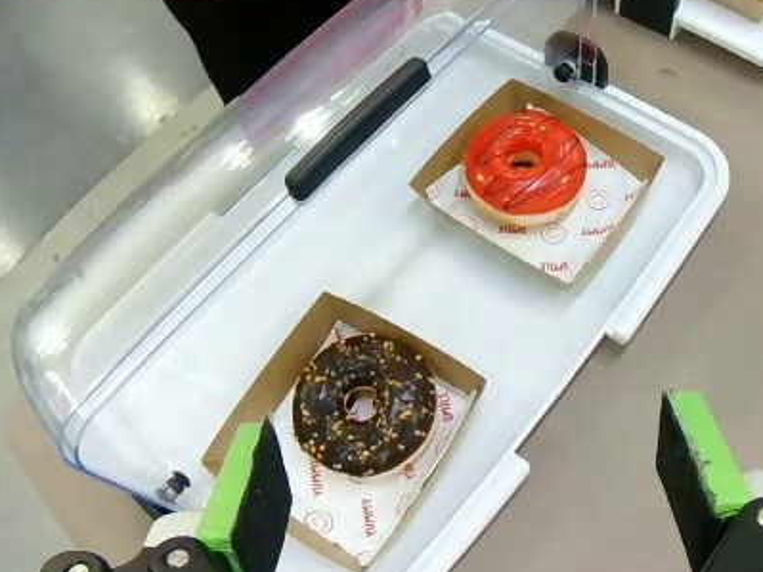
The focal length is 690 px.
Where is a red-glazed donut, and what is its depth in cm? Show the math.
Location: (523, 161)
Opposite edges: (463, 167), (586, 167)
Size in pixels = 586 - 463 = 123 px
Actual size: about 8.9 cm
Depth = focal length * actual size / size in pixels = 690 * 8.9 / 123 = 49.9 cm
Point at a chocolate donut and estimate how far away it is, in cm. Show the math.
Location: (373, 364)
Opposite edges: (342, 472), (386, 338)
Size in pixels = sqrt((386 - 342)^2 + (472 - 338)^2) = 141 px
Actual size: about 8.9 cm
Depth = focal length * actual size / size in pixels = 690 * 8.9 / 141 = 43.6 cm
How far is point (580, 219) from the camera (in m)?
0.501
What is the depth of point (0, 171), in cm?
185.1
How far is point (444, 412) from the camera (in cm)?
43.5
